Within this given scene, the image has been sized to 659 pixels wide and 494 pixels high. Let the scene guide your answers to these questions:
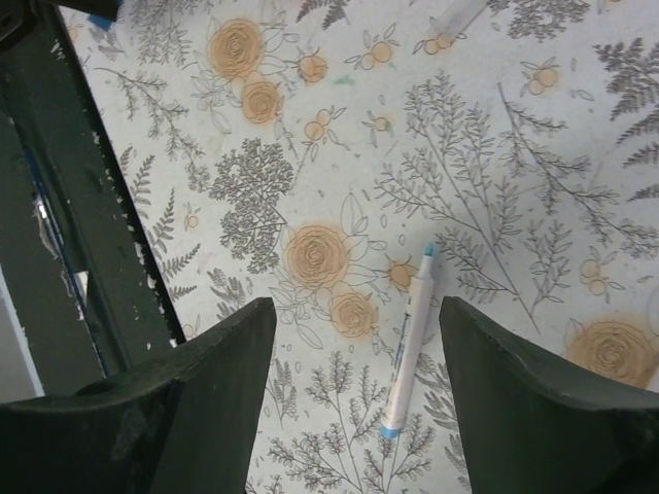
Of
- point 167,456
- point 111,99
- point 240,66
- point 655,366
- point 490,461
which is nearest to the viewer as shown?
point 167,456

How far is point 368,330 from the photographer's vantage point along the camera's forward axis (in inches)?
10.36

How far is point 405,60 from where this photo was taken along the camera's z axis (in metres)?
0.26

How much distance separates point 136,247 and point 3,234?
12.1 cm

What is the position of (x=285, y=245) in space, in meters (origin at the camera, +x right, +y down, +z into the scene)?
(-0.027, -0.001, 0.281)

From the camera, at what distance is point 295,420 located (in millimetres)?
278

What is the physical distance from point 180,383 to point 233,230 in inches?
8.63

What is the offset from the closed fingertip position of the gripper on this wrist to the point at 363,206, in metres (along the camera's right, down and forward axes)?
(0.011, -0.044, 0.116)

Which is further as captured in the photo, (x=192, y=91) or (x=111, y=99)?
(x=111, y=99)

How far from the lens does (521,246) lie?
0.773 ft

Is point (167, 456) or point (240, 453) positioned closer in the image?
point (167, 456)

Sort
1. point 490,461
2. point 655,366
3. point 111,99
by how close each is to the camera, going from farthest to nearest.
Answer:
point 111,99 → point 655,366 → point 490,461

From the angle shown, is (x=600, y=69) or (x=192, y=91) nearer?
(x=600, y=69)

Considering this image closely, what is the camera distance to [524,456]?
7.4 centimetres

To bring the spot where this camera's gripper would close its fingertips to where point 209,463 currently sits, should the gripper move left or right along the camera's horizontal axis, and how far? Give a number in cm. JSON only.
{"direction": "left", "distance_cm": 3.3}

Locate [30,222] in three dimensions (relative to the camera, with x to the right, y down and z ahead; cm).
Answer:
(-22.3, -1.8, 34.6)

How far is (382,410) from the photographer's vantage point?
25.7cm

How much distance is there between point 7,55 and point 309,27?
250mm

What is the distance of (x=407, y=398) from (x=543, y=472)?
0.627ft

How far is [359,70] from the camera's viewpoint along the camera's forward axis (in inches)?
10.52

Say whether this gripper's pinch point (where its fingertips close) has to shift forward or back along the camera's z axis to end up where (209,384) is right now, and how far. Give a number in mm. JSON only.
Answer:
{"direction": "back", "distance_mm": 59}

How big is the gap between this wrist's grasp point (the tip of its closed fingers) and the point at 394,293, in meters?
0.11

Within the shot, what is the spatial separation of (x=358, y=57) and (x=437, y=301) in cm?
15.2

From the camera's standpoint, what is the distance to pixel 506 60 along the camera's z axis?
0.787 ft

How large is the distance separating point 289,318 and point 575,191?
179 mm

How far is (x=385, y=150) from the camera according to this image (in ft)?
0.86

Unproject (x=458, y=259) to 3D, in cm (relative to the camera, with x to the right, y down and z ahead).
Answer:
(7.3, 0.7, 24.6)
